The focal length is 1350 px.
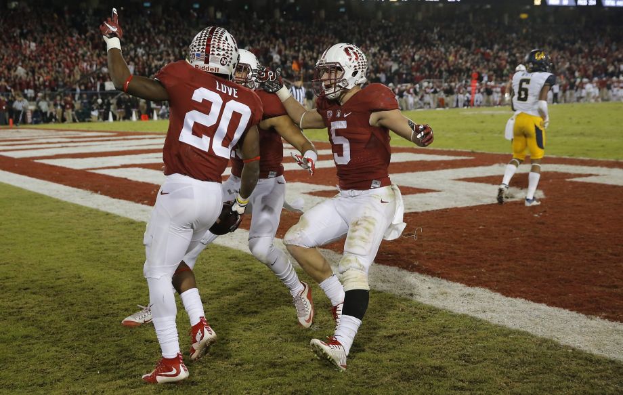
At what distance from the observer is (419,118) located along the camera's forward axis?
56719mm

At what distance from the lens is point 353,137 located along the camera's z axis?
8.16 m

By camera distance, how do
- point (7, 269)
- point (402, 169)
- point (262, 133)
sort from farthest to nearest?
point (402, 169) → point (7, 269) → point (262, 133)

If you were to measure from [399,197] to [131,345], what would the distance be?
182 cm

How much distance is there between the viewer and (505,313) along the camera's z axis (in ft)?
28.3

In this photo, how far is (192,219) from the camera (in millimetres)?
6879

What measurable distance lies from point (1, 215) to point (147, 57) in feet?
182

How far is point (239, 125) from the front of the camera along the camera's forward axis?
7.18 metres

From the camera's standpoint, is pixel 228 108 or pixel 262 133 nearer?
pixel 228 108

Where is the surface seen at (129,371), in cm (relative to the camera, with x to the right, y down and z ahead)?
(-94, 90, 700)

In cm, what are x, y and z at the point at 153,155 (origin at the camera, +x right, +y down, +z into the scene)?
(-349, -93, 2980)

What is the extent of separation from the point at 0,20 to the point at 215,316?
205 feet

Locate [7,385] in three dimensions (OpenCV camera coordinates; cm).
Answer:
(-149, 92, 662)

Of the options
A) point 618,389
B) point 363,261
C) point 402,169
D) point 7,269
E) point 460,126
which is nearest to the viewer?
point 618,389

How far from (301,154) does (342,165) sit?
1.13 ft

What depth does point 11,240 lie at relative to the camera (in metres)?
13.4

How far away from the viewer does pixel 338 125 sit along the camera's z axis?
825 cm

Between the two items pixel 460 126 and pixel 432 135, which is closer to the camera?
pixel 432 135

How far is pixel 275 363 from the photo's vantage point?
715cm

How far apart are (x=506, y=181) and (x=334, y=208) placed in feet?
30.2

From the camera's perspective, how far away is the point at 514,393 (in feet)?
20.6

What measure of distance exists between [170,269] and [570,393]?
6.90ft

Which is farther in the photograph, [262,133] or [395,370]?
[262,133]
